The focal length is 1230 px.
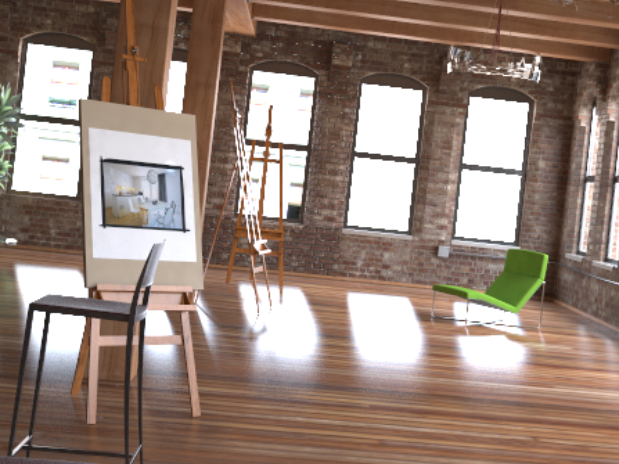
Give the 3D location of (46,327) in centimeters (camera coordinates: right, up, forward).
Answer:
(-103, -38, 505)

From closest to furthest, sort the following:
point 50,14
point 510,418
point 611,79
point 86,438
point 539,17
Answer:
point 86,438
point 510,418
point 539,17
point 611,79
point 50,14

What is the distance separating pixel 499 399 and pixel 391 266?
8.70 m

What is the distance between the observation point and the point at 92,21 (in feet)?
53.6

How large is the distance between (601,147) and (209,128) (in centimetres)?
546

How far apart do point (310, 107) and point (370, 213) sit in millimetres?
1653

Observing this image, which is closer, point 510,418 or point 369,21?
point 510,418

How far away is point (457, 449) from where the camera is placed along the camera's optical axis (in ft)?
20.5

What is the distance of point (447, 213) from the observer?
54.4 ft

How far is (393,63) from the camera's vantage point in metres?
16.4

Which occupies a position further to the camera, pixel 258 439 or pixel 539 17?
pixel 539 17

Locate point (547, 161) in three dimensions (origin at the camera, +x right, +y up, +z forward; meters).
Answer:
(3.26, 0.97, 16.55)

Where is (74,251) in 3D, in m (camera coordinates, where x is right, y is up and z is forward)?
(-3.04, -0.24, 16.50)

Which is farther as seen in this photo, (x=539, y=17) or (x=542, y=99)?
(x=542, y=99)

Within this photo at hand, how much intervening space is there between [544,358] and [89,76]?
8.58 metres

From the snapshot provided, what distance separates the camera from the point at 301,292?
46.2ft

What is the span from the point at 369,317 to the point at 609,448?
5.60m

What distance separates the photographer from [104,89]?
6.44 metres

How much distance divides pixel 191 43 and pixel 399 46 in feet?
17.7

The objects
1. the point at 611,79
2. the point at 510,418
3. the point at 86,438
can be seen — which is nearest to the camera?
the point at 86,438

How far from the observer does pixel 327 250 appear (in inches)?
652

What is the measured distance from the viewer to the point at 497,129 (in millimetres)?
16711

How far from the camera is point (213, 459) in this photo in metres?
5.59
